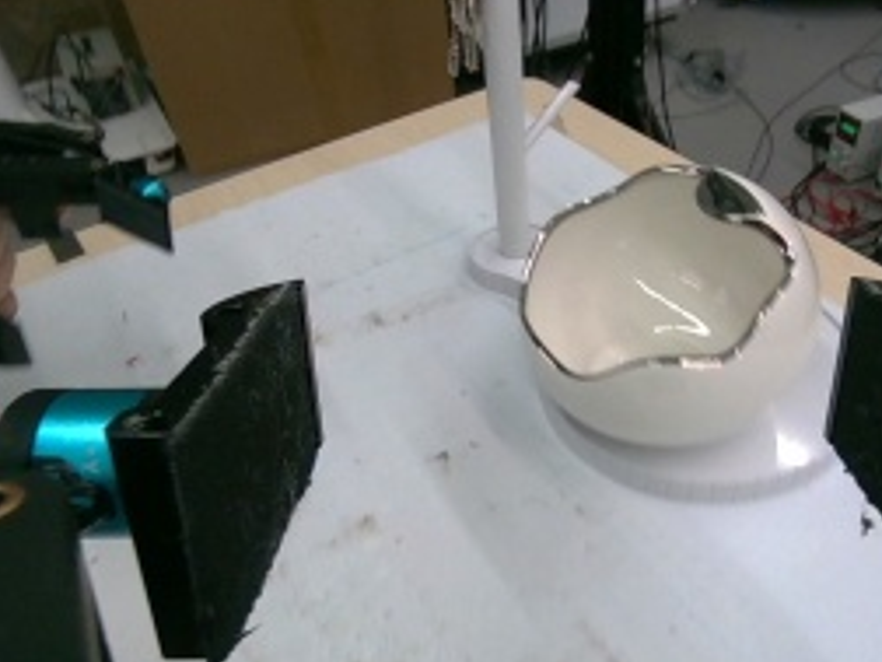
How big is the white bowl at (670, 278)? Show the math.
Physical size: about 12.9 cm
Opposite edges: (523, 306), (817, 306)
Size in the image = 817 - 523 = 294 px
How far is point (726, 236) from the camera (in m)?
0.357
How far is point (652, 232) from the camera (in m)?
0.387
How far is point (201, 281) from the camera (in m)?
0.505
